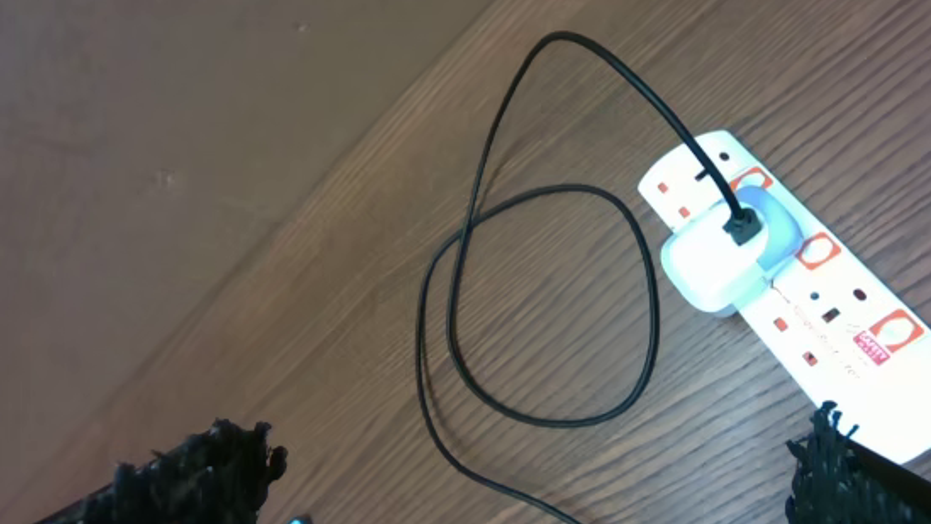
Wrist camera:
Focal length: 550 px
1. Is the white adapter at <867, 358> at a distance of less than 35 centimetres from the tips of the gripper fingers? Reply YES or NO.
YES
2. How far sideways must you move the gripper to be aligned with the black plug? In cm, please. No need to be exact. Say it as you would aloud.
right: ten centimetres
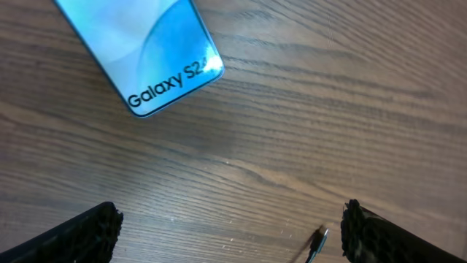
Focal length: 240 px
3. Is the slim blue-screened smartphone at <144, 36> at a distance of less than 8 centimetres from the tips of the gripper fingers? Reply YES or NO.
NO
